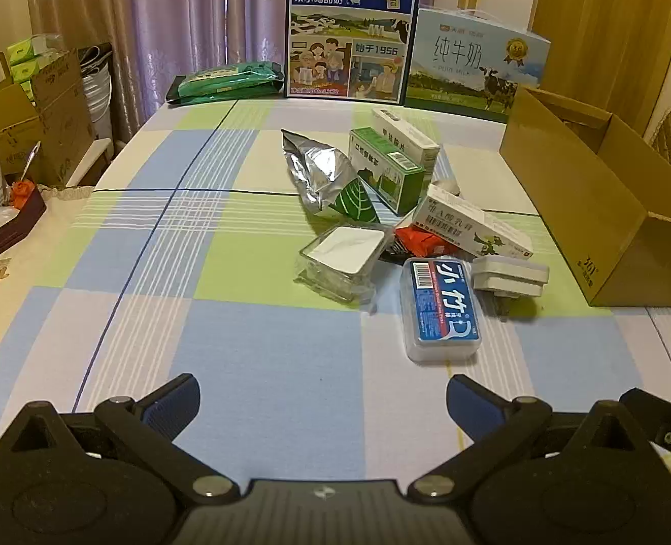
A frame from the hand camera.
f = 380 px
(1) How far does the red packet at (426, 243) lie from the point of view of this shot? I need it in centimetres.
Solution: 36.5 cm
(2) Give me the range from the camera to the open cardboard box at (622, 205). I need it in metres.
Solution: 0.291 m
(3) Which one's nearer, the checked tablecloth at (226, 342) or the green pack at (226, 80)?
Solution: the checked tablecloth
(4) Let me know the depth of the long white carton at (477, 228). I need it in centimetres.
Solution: 35.0 cm
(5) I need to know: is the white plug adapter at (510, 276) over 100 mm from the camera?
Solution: yep
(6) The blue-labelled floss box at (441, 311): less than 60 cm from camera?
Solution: yep
